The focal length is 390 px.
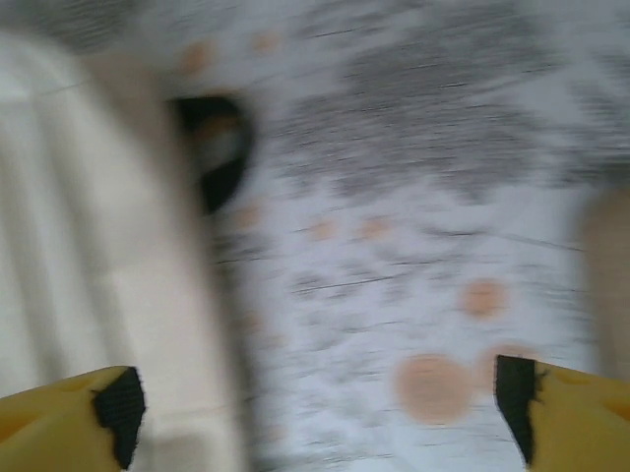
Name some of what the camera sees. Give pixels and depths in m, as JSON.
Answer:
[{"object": "table", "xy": [413, 197], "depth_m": 0.206}]

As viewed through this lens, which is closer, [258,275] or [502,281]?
[502,281]

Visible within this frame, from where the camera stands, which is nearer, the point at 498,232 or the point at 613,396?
the point at 613,396

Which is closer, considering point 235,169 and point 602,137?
point 602,137

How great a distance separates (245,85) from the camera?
23.1 cm

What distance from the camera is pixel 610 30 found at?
0.597 feet

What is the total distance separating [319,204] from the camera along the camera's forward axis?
21.9cm

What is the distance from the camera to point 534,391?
3.16 inches

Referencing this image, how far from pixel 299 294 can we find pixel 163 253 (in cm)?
7.8

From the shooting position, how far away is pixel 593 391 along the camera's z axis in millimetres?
72

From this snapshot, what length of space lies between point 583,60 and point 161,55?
0.789 feet

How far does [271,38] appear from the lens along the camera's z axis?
22.7 centimetres

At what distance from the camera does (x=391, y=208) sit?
0.21 meters

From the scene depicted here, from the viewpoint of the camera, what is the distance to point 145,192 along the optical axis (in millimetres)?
183

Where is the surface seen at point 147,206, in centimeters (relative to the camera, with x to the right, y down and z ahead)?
(-8.2, -1.4, 18.5)

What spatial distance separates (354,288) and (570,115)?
139mm

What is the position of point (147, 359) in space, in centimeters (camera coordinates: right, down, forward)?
(-8.8, 6.4, 19.6)

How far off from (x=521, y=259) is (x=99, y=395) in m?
0.19
